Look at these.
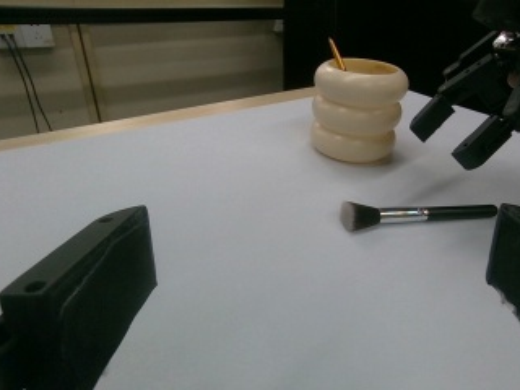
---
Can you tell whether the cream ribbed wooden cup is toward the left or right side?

Right

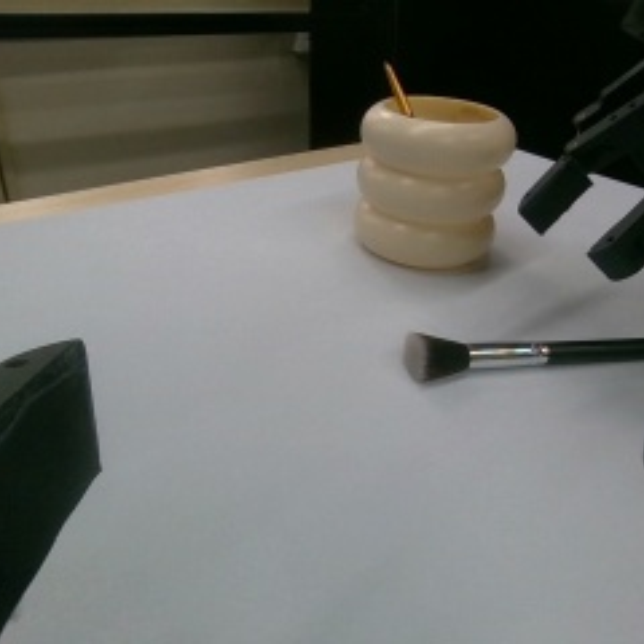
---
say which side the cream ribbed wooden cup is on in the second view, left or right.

Right

